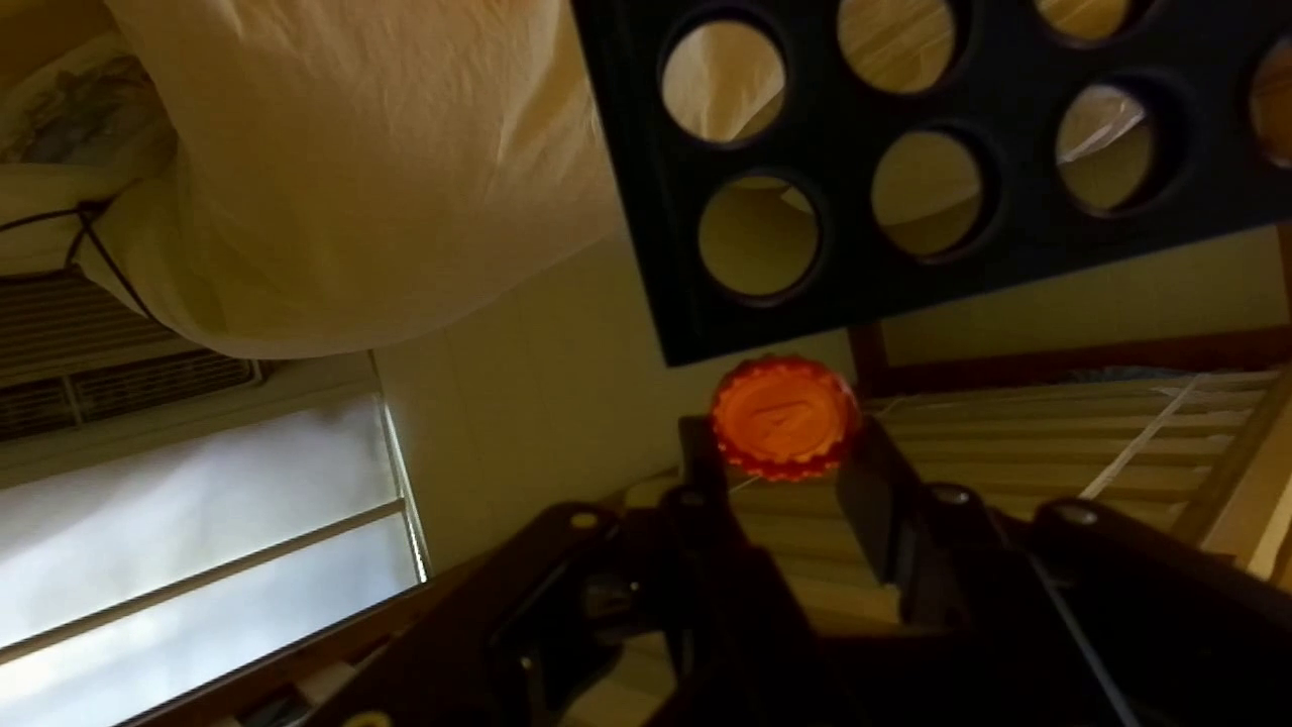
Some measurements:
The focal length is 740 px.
(1) How much distance separates the camera from the board?
a: 92 mm
b: 60 mm
c: 218 mm
d: 142 mm
Solution: d
(2) Tell me how wide the red disc is.
a: 15 mm
b: 32 mm
Solution: b
